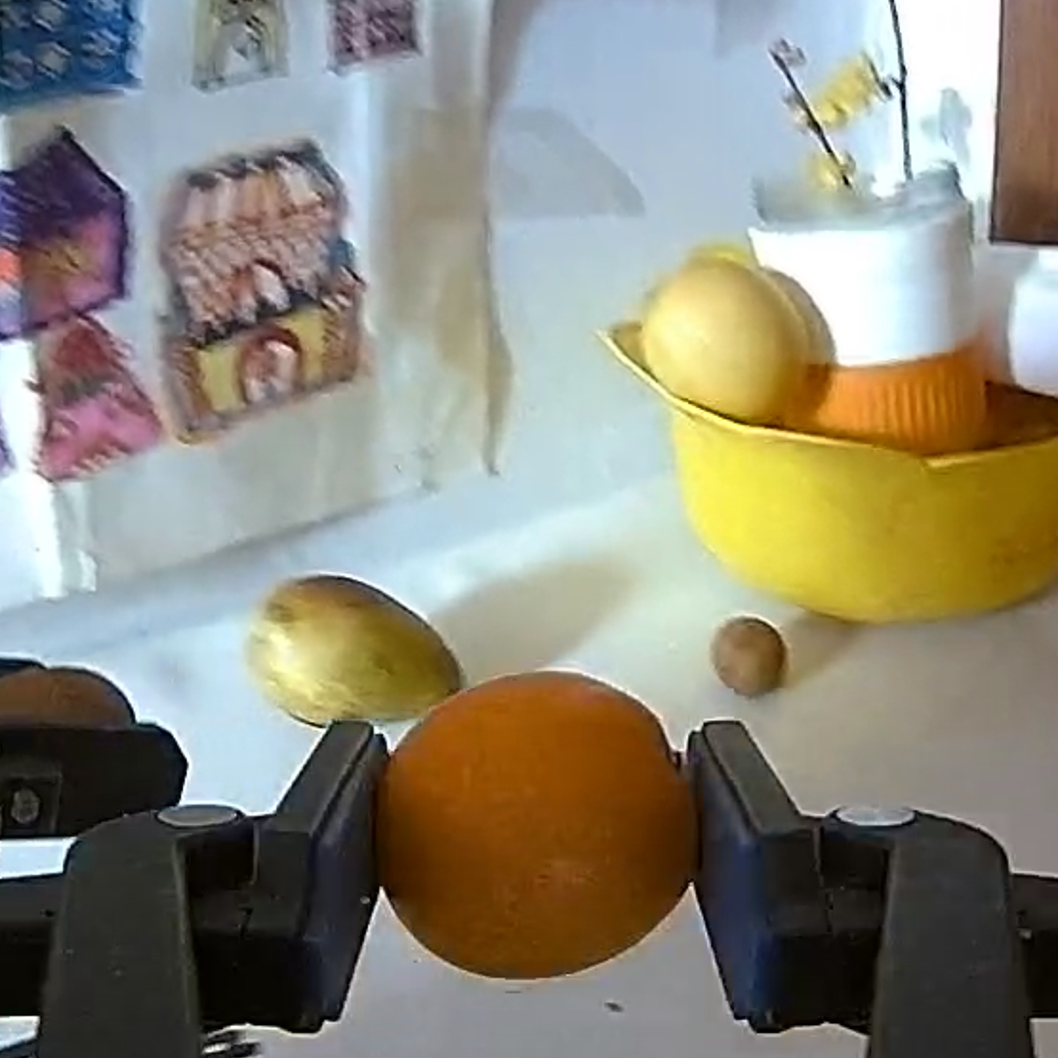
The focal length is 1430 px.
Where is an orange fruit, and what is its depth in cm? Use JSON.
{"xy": [536, 835], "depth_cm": 12.5}
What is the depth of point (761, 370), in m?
0.49
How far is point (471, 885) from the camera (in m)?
0.12
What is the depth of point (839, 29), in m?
0.60
